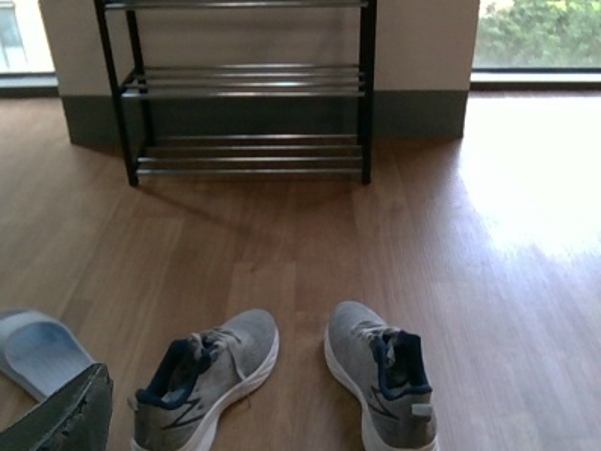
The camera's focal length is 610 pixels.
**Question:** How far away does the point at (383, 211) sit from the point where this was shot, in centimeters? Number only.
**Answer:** 117.3

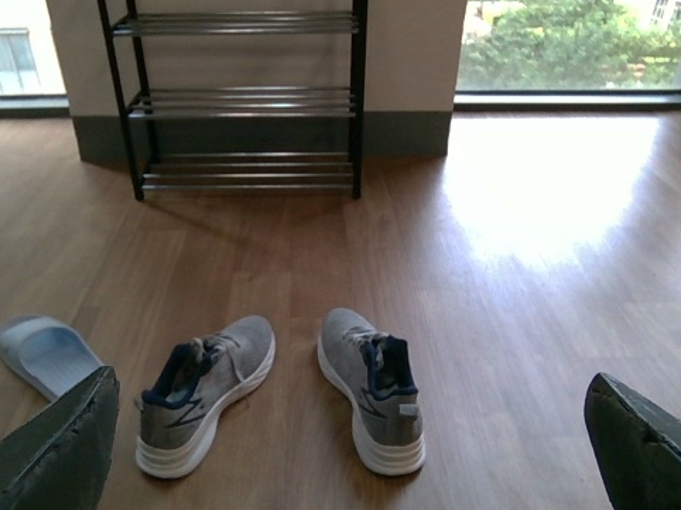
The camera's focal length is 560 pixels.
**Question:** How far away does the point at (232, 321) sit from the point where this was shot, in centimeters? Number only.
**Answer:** 90.2

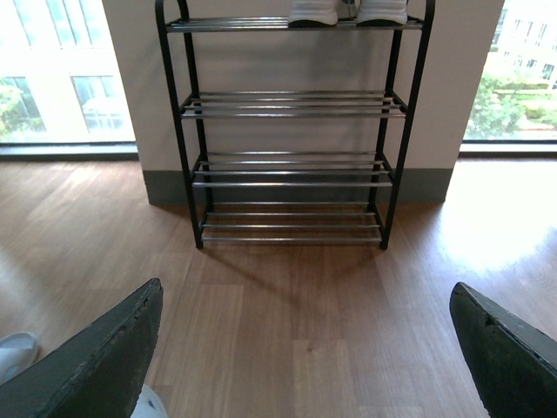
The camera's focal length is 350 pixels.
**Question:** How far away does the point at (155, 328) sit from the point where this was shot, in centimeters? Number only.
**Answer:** 9.2

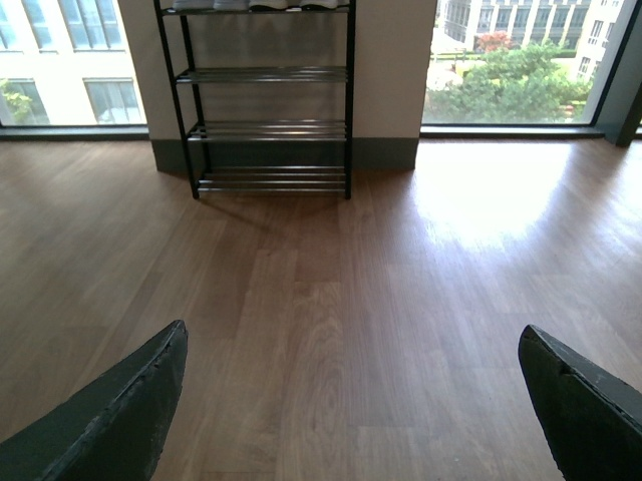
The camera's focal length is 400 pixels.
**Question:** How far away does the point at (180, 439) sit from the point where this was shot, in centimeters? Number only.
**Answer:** 62.6

